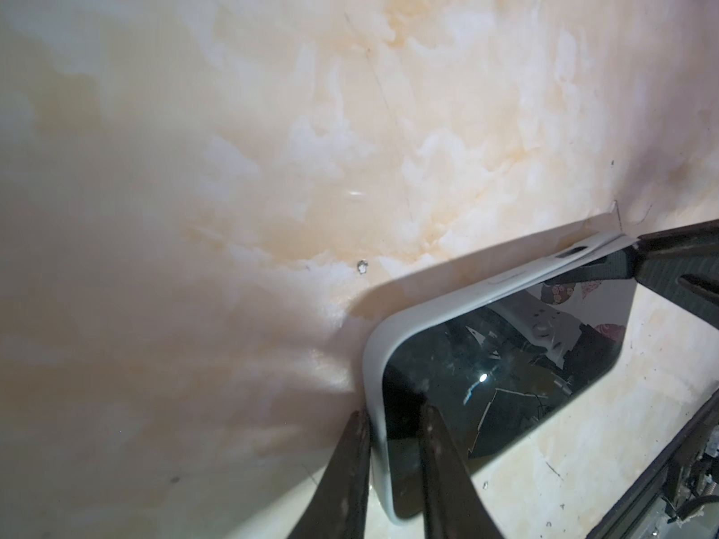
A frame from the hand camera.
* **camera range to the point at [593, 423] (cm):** 18.2
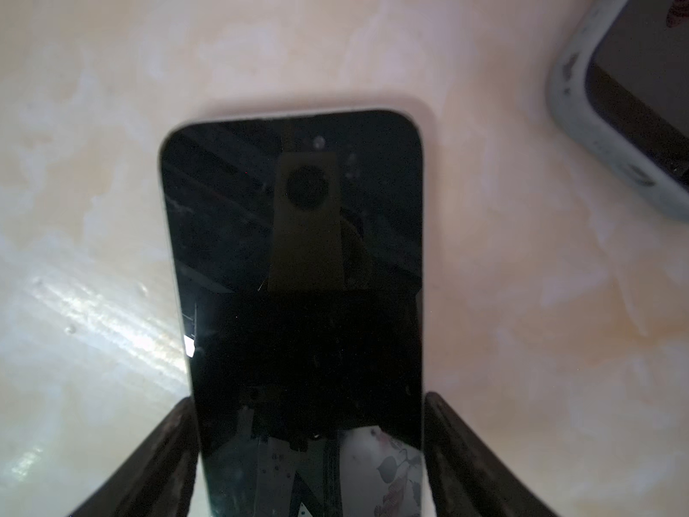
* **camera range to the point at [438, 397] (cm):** 9.5
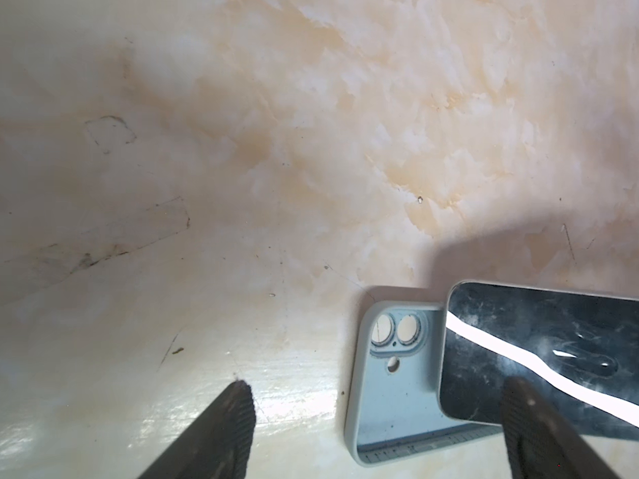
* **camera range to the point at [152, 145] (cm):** 14.0
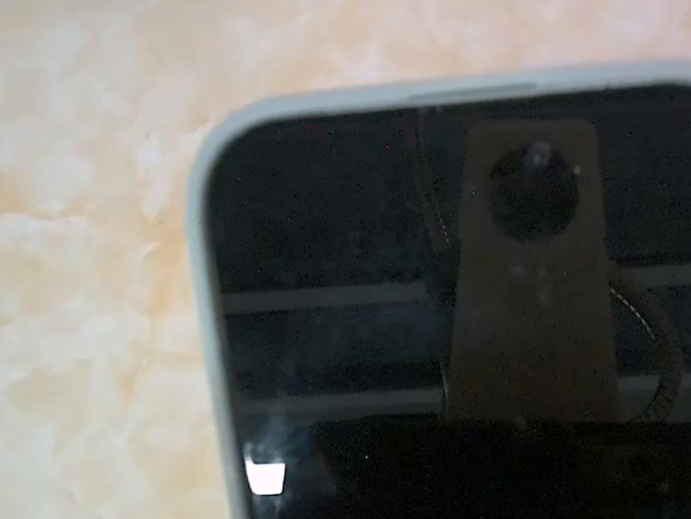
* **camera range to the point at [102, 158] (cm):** 28.5
